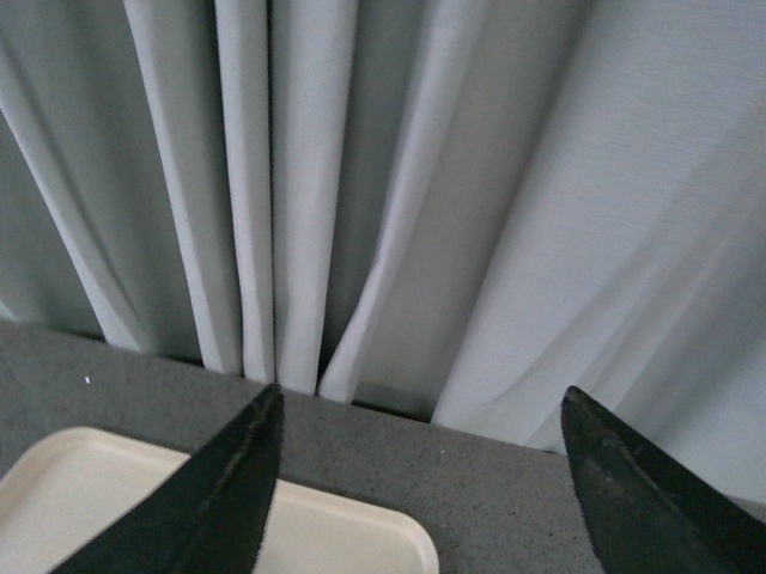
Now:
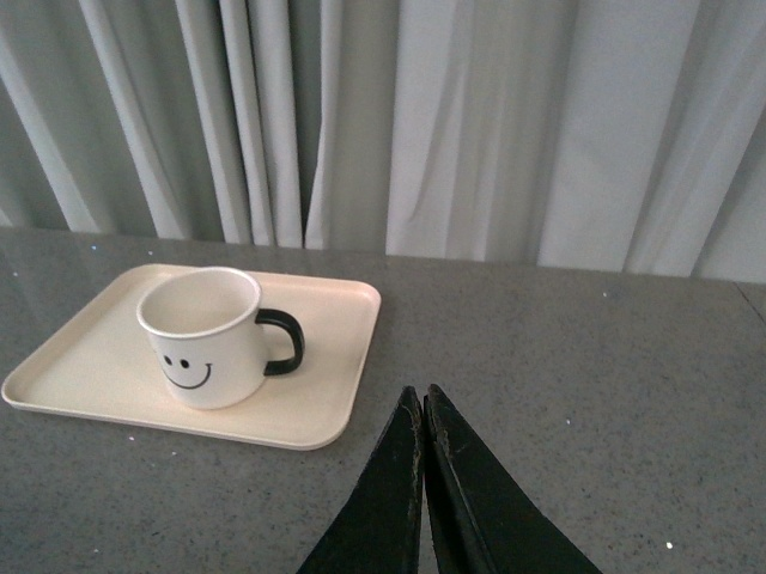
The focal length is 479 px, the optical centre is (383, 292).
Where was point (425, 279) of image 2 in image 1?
[497, 495]
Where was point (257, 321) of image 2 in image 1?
out of view
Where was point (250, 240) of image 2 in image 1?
[240, 371]
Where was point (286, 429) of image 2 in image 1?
out of view
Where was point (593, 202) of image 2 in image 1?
out of view
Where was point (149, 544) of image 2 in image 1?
out of view
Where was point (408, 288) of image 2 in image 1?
[474, 519]
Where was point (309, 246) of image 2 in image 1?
[325, 395]
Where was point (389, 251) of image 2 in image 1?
[442, 422]
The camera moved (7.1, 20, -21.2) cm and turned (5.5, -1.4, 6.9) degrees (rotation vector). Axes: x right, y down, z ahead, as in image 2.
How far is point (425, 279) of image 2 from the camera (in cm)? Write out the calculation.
Match in image 1: (497, 495)
Lens distortion: small
With the camera's turn undone = (497, 495) rotated by (-5.5, 1.4, -6.9) degrees = (543, 536)
Disparity in y = 536 - 279 = 257 px
Pixels from centre = 536 - 292 = 244 px
Depth = (focal length * move down - pixels from centre * move ahead) / disparity = (479 * 20 - 244 * (-21.2)) / 257 = (9580 - (-5172.8)) / 257 = 14752.8 / 257 = 57.4 cm
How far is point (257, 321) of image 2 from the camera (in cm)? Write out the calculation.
Match in image 1: out of view, so can't triangulate
Depth by eye ≈ 37.8 cm
